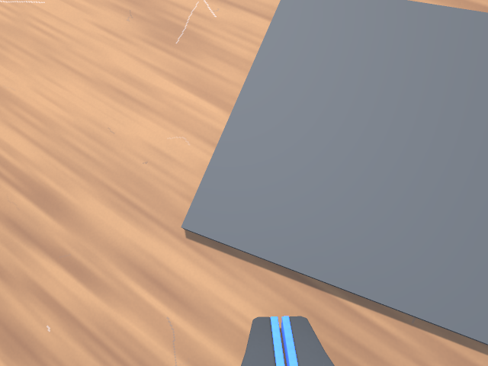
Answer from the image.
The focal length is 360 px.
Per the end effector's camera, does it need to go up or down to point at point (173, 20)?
up
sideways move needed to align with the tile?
right 1 inch
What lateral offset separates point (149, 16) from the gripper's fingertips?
left 2 inches
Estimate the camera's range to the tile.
4 inches
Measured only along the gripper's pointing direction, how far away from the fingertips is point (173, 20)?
3 inches
